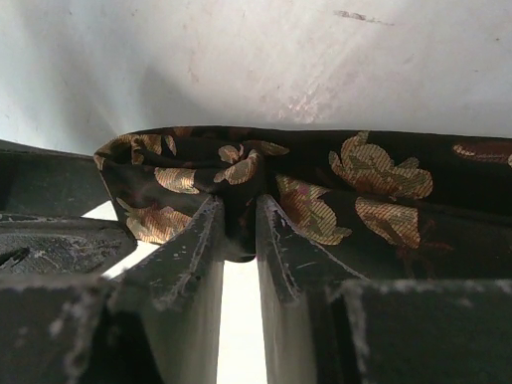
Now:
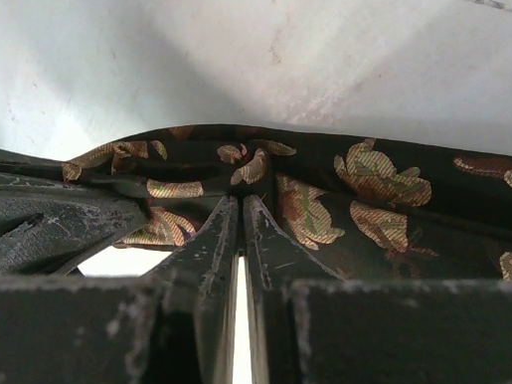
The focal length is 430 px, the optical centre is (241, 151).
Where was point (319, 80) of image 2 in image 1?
[231, 94]
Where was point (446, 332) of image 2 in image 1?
on the gripper
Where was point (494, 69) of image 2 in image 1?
[367, 74]
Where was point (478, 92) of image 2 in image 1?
[359, 95]
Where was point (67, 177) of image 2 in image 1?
moved
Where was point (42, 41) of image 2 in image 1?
[8, 76]
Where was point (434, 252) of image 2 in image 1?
moved
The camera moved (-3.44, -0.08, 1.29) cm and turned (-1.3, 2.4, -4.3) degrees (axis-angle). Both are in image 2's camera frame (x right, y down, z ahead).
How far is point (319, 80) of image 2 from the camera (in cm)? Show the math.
Same point in image 1: (231, 94)
Lens distortion: small
Without the rotation = (231, 94) rotated by (1.3, -2.4, 4.3) degrees = (218, 83)
Parallax in x = 218 - 319 = -101 px
Pixels from centre = 218 - 241 = -23 px
Depth = (focal length × move right - pixels from centre × move ahead) / parallax = (430 × (-3.44) - (-23) × 1.29) / (-101) = (-1479.2 - (-29.67)) / (-101) = -1449.53 / (-101) = 14.4 cm
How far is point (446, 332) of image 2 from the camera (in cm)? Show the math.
Same point in image 1: it moves with the camera, so can't triangulate
Depth by eye ≈ 3.2 cm
